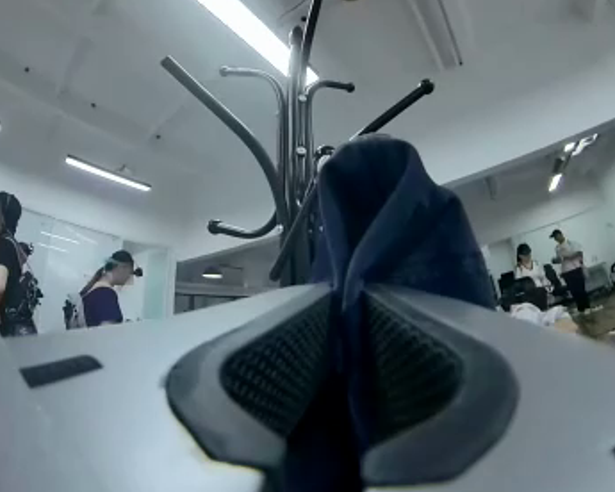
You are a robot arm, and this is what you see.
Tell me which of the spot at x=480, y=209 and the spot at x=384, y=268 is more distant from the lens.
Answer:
spot at x=480, y=209
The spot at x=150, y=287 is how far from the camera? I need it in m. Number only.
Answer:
4.99
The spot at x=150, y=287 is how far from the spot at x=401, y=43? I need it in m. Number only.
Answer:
5.60
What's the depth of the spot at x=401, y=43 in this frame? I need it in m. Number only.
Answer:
1.96
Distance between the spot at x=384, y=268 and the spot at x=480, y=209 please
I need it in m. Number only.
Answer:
5.45
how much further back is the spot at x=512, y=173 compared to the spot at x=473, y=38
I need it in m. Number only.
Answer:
2.22
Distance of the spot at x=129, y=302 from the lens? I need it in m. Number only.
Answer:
4.75
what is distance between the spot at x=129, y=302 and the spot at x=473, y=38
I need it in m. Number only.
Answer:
6.47
